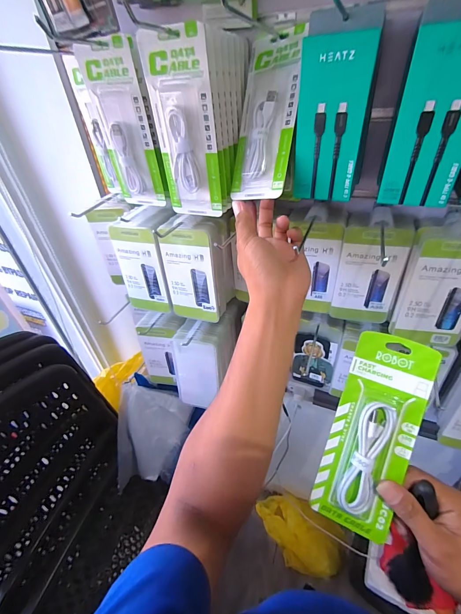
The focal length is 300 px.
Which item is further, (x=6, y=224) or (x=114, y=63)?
(x=6, y=224)

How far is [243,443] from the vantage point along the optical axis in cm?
30.4

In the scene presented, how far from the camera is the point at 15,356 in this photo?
0.694 meters

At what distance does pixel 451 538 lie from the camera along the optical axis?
27.1cm

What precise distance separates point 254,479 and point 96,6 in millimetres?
572

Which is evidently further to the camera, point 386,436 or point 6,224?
point 6,224

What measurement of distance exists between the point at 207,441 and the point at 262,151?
343mm

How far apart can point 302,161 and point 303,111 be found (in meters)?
0.052

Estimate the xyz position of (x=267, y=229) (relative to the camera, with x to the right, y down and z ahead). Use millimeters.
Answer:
(49, -103, 397)

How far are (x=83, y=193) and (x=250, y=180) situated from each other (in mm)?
594

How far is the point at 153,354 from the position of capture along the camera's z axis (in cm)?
65.0

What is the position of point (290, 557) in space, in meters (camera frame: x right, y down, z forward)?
(0.226, 0.941, 1.123)

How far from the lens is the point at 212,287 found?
48.5 cm

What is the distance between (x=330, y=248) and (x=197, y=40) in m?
0.301

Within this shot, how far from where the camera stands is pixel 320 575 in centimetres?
108.9

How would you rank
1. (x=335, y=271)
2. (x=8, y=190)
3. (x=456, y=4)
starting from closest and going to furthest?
(x=456, y=4), (x=335, y=271), (x=8, y=190)

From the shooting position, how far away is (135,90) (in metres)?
0.364

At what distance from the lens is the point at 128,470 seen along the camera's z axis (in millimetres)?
782

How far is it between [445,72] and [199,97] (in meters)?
0.236

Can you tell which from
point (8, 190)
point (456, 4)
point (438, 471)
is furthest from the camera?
point (438, 471)

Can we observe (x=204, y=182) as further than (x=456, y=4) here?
Yes

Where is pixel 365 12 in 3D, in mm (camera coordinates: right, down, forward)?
(124, -272, 276)

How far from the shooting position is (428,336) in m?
0.449
